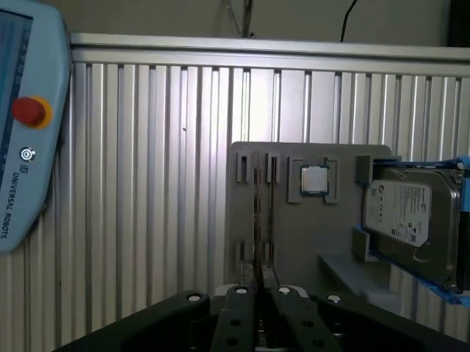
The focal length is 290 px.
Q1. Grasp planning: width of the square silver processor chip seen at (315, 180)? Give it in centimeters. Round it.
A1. Probably around 3 cm.

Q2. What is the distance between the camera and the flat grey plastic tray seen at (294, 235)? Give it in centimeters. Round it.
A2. It's 37 cm away.

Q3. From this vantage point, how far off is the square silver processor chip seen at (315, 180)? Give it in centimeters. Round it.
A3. It's roughly 35 cm from the lens.

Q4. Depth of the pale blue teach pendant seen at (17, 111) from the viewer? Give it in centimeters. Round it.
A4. It's about 31 cm away.

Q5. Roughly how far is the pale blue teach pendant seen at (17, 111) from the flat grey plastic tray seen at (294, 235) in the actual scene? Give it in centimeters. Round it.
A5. It's about 35 cm.

